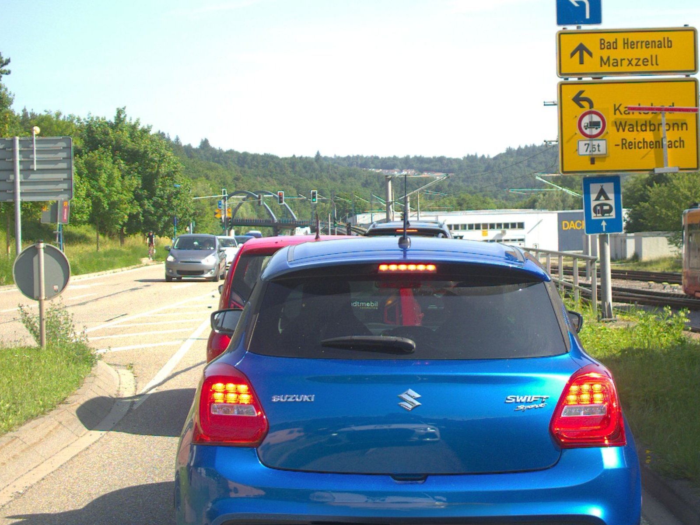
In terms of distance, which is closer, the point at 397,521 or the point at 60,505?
the point at 397,521

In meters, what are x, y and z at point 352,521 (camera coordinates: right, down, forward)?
(0.01, 0.90, 5.23)

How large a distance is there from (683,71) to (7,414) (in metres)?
11.2

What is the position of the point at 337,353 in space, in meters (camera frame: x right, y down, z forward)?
(-0.04, 0.34, 5.58)

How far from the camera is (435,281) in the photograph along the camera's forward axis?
18.3ft

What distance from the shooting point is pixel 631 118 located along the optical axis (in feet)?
62.8

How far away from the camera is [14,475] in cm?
908

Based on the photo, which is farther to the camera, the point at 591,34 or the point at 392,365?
the point at 591,34

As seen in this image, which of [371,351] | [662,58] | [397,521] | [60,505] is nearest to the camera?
[397,521]

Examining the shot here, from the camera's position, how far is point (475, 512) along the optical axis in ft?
17.0

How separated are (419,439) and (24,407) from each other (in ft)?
21.3

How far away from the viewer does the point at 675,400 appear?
1124 centimetres

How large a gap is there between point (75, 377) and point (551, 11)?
883 centimetres

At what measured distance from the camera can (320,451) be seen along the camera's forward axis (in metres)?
5.24

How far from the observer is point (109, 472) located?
31.1 feet

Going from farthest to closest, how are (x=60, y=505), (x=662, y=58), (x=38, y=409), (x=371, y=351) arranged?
1. (x=662, y=58)
2. (x=38, y=409)
3. (x=60, y=505)
4. (x=371, y=351)

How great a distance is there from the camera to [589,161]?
62.9 ft

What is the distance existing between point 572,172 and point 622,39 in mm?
1821

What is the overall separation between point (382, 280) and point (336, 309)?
226 mm

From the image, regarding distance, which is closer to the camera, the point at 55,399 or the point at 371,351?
the point at 371,351

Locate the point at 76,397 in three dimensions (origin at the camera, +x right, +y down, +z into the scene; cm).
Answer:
(-220, 108, 1208)

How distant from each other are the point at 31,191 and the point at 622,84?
44.0 metres

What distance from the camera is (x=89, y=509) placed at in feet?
27.1
